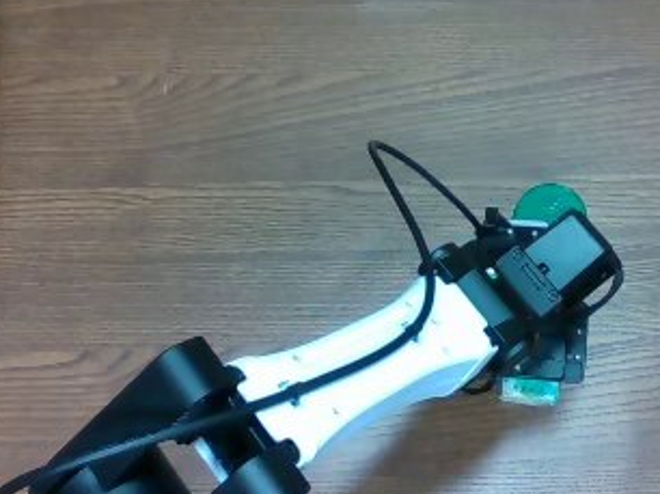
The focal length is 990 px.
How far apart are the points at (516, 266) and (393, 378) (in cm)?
17.7
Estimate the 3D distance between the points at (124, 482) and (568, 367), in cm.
41.6
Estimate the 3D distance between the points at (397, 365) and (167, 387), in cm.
12.9
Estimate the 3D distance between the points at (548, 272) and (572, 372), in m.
0.16
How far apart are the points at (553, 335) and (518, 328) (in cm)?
18.9
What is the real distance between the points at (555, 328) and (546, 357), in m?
0.02
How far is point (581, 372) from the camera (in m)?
0.79
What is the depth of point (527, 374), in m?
0.77
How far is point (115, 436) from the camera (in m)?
0.45
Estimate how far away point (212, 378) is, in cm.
45.1
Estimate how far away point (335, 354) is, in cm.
50.4
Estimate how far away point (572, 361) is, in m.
0.79
